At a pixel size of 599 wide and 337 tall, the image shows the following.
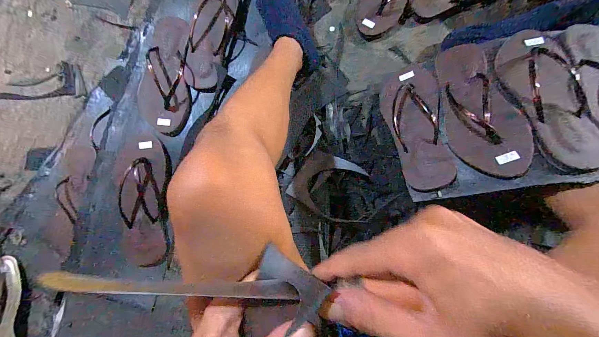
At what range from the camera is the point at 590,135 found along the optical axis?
0.338m

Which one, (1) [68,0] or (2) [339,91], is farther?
(1) [68,0]

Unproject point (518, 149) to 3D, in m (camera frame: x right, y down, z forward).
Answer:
(0.292, -0.026, 0.349)

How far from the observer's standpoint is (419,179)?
0.409 meters

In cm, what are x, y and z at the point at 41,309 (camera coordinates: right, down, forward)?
(-51.9, 28.4, 52.6)

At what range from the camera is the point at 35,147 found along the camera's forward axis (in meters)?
0.554

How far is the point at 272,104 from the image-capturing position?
0.324 meters

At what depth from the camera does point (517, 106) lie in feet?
1.188

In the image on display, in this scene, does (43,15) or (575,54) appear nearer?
(575,54)

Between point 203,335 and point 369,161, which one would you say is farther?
point 369,161

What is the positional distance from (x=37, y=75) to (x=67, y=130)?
6.07 inches

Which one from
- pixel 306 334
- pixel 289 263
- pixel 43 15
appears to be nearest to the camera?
pixel 306 334

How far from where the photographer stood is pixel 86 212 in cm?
51.4

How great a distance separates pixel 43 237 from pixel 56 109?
275 millimetres

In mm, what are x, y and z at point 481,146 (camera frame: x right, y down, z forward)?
(260, -31, 374)

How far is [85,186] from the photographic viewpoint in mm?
518

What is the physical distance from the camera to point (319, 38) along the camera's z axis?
54.5cm

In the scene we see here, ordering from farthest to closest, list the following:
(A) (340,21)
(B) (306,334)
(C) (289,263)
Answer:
1. (A) (340,21)
2. (C) (289,263)
3. (B) (306,334)

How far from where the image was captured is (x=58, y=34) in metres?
0.599

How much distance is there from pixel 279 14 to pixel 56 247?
0.656 meters

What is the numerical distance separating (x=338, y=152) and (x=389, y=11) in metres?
0.305

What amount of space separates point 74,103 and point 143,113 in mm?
185

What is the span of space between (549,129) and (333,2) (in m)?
0.443
